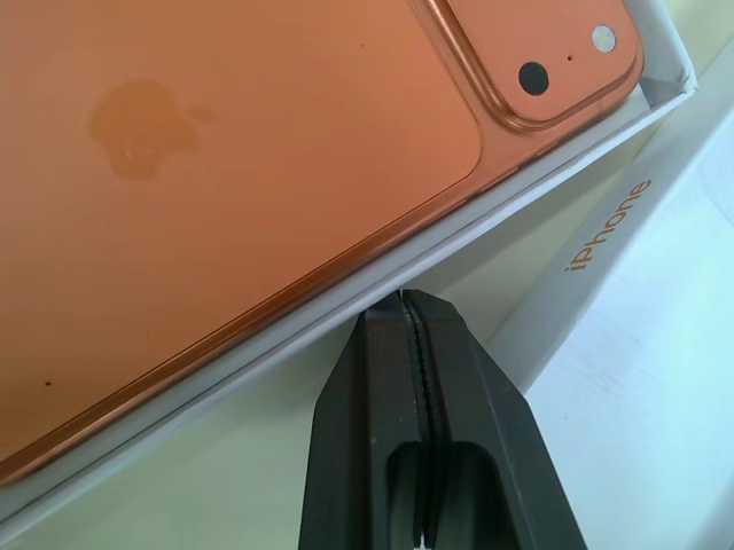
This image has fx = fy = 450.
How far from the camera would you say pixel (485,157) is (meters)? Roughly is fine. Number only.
0.09
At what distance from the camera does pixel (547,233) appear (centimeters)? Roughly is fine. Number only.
11
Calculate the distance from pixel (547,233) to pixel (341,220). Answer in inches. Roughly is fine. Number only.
2
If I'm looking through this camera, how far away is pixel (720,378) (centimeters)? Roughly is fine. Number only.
11
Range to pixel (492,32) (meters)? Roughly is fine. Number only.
0.09
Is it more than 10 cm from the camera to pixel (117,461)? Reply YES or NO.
NO
